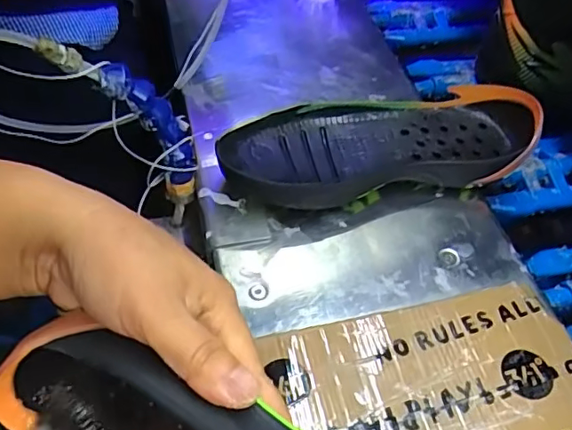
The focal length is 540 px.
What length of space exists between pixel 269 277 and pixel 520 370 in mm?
187

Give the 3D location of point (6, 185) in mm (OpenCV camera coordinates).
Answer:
(-118, -13, 230)

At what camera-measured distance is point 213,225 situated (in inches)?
17.03

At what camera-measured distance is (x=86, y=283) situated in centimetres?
21.3

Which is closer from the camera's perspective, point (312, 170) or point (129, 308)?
point (129, 308)

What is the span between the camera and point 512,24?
1.922ft

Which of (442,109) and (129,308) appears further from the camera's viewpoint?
(442,109)

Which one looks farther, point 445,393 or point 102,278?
point 445,393

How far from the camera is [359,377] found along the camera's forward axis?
1.177 feet

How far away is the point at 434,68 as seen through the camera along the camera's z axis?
2.169 ft

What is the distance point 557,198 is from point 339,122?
0.24 meters

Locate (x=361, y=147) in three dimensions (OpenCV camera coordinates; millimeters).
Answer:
(68, -60, 484)

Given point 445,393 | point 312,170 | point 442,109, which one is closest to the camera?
point 445,393

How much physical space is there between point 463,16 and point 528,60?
178mm

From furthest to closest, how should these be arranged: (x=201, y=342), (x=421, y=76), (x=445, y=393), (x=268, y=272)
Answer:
(x=421, y=76) → (x=268, y=272) → (x=445, y=393) → (x=201, y=342)

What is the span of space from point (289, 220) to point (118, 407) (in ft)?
0.72

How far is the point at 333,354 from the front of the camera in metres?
0.37

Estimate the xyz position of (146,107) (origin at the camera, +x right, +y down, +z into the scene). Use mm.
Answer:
(-100, -77, 389)

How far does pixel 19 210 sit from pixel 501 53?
54.6cm

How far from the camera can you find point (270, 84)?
56.6 cm

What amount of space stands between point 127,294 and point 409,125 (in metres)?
0.36

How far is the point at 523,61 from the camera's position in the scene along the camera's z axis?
0.59 meters

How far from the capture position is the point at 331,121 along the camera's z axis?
49.7 centimetres
